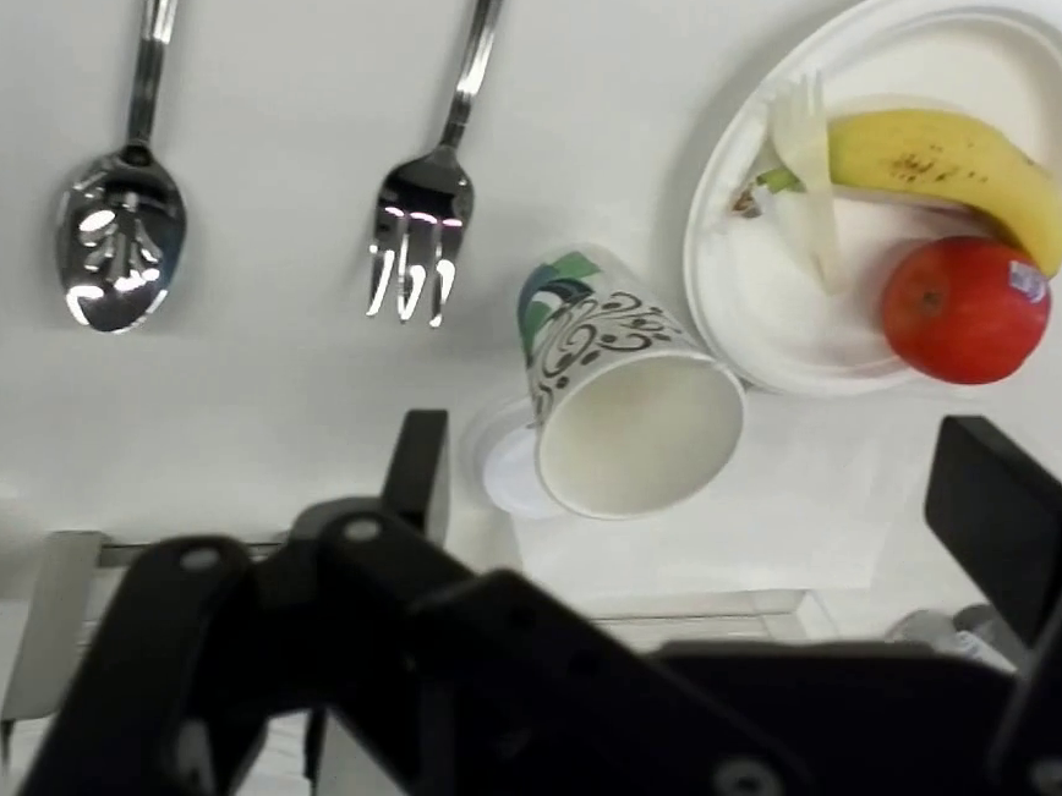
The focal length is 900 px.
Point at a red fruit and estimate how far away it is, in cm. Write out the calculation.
Pixel: (965, 313)
Edges: (930, 377), (998, 241)
Apparent size = sqrt((998 - 930)**2 + (377 - 241)**2) = 152 px
Real size ~ 7.6 cm
Depth = focal length * real size / apparent size = 900 * 7.6 / 152 = 45.0 cm
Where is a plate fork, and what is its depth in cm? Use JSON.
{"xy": [815, 202], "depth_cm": 42.9}
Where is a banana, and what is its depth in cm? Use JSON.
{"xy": [936, 155], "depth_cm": 41.5}
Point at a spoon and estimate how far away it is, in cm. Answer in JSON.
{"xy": [124, 228], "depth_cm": 36.3}
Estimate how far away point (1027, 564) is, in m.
0.13
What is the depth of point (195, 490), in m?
0.47
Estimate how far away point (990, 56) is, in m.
0.42
